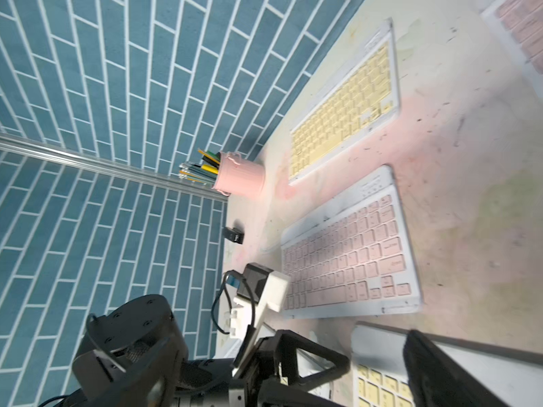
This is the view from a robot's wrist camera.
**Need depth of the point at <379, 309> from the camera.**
Around 9.1 in.

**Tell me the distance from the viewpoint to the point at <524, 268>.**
5.6 in from the camera.

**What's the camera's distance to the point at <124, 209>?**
Its depth is about 30.5 in.

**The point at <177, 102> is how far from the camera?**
23.5 in or so.

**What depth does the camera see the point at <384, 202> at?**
Depth: 9.8 in.

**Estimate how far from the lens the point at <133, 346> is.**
I'd estimate 7.2 in.

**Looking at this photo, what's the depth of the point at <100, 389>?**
It's 7.3 in away.

